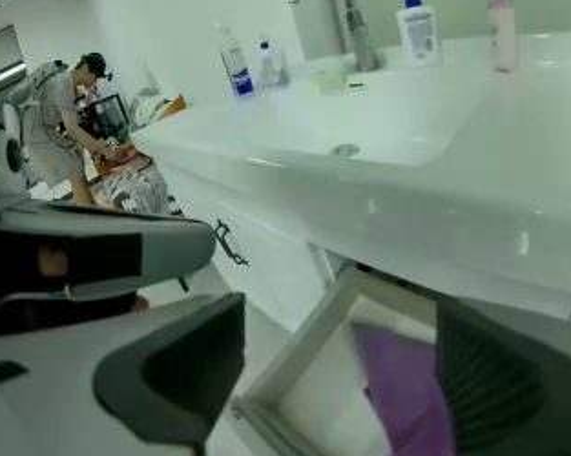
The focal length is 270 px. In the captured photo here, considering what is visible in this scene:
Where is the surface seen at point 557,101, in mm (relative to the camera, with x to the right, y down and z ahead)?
(270, -113, 172)

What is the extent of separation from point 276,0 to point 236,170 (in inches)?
27.69

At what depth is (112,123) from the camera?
3275mm

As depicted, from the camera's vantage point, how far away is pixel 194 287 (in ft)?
4.67

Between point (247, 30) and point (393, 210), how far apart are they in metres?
0.96

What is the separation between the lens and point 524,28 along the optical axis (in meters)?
0.38

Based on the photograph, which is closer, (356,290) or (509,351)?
(509,351)

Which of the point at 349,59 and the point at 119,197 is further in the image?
the point at 119,197

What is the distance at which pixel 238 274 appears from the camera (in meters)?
0.82

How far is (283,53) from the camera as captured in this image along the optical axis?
2.501ft

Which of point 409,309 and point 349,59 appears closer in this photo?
point 409,309

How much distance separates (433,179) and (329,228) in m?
0.17

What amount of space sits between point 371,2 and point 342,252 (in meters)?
0.77

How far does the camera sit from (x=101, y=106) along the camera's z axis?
3131 millimetres

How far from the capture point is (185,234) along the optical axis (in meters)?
0.14

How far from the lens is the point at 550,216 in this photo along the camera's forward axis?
8.7cm

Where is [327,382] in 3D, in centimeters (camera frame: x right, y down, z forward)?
(4.9, 20.7, 35.8)

